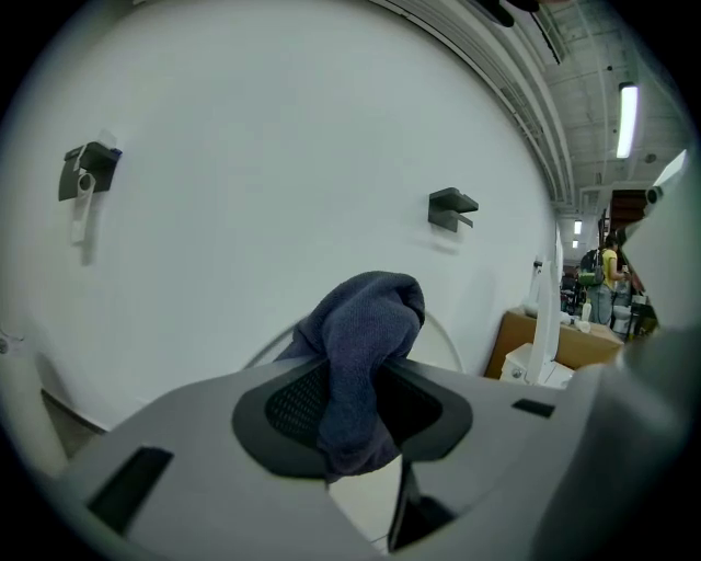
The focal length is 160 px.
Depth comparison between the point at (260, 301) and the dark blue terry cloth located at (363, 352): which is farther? The point at (260, 301)
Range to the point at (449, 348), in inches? About 25.3 in
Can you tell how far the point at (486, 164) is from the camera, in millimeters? About 633 mm
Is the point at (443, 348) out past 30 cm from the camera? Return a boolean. True
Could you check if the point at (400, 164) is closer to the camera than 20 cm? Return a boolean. False
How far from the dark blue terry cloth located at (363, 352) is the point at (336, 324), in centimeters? About 2.0 cm
